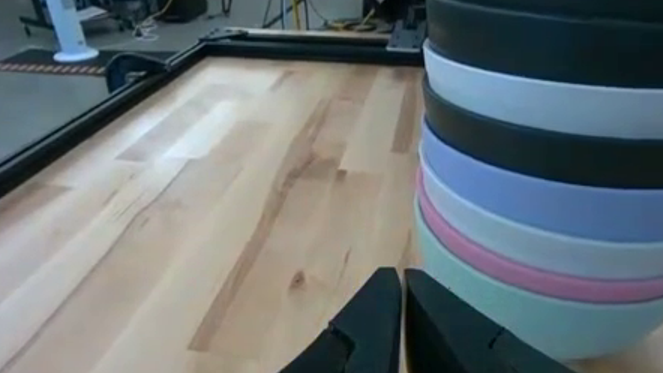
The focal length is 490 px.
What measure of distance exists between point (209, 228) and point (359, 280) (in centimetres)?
11.2

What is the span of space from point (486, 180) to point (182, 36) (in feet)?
12.35

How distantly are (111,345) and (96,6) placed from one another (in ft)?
14.50

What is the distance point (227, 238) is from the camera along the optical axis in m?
0.32

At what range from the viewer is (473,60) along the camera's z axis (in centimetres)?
16.9

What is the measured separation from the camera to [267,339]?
251 mm

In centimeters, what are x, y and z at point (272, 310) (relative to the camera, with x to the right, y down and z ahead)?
(-3.2, 6.8, 26.6)

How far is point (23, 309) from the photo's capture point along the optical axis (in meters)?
0.28

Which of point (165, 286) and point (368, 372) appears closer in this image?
point (368, 372)

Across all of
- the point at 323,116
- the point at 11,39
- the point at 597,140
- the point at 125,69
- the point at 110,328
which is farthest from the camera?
the point at 11,39

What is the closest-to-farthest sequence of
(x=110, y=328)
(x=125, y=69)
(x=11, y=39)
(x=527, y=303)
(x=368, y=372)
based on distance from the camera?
(x=368, y=372), (x=527, y=303), (x=110, y=328), (x=125, y=69), (x=11, y=39)

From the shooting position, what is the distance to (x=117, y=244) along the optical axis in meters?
0.32

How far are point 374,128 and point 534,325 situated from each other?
253 millimetres

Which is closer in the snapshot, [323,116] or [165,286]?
[165,286]

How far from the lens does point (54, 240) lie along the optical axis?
32.9cm

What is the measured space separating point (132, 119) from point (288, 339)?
1.009ft

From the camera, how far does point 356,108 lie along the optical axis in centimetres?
45.4

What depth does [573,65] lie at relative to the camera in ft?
0.49

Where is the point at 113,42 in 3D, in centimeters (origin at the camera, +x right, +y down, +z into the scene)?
(-156.1, -103.1, 358.8)

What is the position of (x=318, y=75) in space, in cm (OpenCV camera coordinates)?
(-1.3, -11.8, 52.2)

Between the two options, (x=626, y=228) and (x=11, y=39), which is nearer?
(x=626, y=228)

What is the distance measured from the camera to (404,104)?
0.46 metres

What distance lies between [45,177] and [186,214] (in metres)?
0.14
